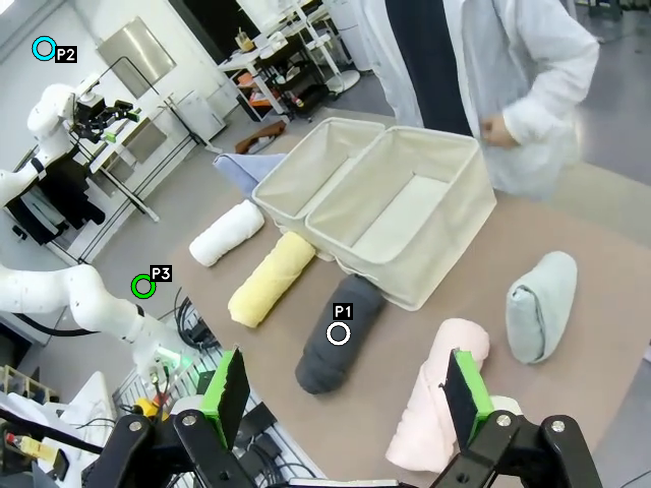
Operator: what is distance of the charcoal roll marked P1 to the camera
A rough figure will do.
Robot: That's 0.6 metres.
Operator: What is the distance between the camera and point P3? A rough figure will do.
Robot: Somewhere near 2.8 metres.
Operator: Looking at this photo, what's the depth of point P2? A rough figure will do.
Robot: Estimated at 2.7 metres.
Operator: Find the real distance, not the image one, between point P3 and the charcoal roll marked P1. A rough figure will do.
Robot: Estimated: 2.7 metres.
